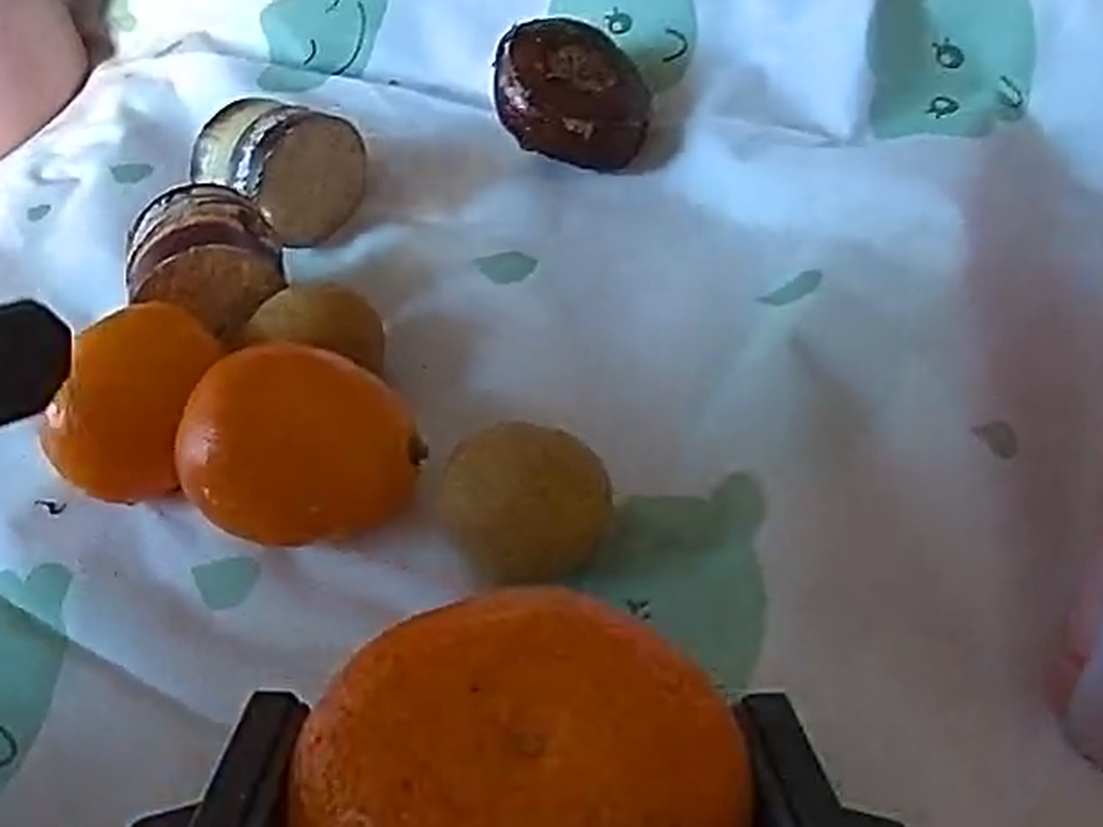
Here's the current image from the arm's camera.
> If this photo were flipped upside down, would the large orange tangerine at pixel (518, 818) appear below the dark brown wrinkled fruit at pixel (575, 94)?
No
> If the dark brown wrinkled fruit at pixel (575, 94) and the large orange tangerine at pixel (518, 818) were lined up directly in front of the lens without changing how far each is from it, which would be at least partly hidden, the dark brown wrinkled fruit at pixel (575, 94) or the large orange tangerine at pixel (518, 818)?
The dark brown wrinkled fruit
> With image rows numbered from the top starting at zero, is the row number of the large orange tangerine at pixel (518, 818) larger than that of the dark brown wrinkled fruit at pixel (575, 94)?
Yes
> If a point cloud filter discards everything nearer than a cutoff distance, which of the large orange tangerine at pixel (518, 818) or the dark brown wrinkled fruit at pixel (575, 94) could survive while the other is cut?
The dark brown wrinkled fruit
